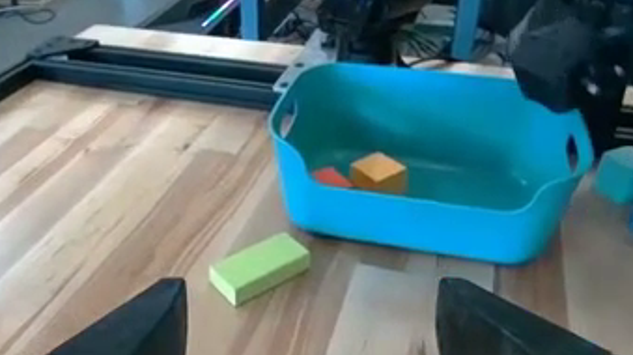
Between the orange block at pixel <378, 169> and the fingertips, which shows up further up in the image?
the orange block at pixel <378, 169>

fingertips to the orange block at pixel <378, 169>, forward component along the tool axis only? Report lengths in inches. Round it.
around 13 in

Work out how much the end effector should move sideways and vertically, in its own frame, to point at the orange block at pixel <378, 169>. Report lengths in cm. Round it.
7 cm right, 8 cm down

